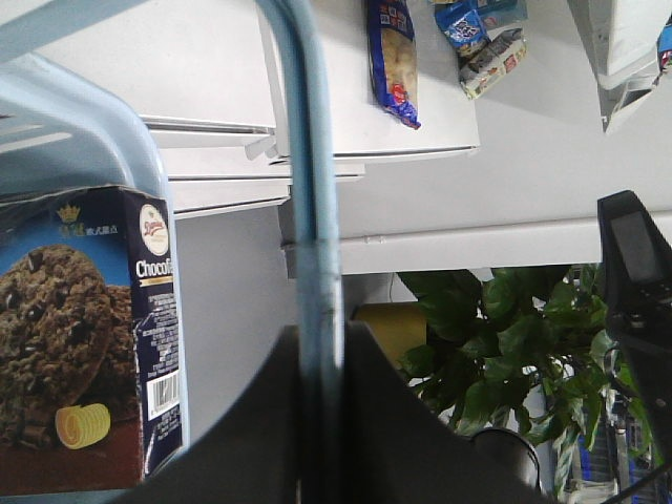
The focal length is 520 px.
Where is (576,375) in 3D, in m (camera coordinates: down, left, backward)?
(0.463, -0.811, -1.667)

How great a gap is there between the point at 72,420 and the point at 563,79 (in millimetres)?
1384

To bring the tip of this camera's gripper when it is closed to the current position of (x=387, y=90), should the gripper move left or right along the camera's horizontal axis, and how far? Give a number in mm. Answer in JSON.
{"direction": "right", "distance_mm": 88}

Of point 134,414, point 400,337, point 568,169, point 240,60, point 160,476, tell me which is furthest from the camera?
point 400,337

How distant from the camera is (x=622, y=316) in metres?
0.342

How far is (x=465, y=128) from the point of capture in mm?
1187

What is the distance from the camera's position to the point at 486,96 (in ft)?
4.630

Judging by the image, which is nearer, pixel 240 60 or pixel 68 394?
pixel 68 394

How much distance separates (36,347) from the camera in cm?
22.9

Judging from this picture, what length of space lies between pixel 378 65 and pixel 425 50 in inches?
12.63

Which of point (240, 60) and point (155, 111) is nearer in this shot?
point (155, 111)

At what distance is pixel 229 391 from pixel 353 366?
141.6cm

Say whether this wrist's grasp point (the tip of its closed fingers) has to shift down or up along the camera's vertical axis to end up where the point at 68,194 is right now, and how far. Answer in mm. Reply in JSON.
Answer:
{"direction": "up", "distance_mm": 46}

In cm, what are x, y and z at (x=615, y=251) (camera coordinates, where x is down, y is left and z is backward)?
(1.4, -19.4, -34.6)

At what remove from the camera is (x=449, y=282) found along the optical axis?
6.201ft

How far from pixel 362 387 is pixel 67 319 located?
0.607 feet

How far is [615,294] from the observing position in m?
0.346

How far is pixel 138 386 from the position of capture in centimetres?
22.2

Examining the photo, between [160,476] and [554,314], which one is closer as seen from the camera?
[160,476]

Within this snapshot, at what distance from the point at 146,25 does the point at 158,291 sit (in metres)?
0.206

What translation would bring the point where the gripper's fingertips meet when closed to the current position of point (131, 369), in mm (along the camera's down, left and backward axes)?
(29, 82, -102)

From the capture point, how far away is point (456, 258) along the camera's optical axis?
1.487 meters

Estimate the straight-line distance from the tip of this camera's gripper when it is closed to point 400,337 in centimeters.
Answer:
202.2

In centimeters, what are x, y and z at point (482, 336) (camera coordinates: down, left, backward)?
(35.9, -53.9, -175.9)

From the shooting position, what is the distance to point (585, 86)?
1.290m

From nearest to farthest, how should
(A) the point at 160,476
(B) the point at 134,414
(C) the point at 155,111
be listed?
(A) the point at 160,476 < (B) the point at 134,414 < (C) the point at 155,111

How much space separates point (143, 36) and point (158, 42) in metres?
0.012
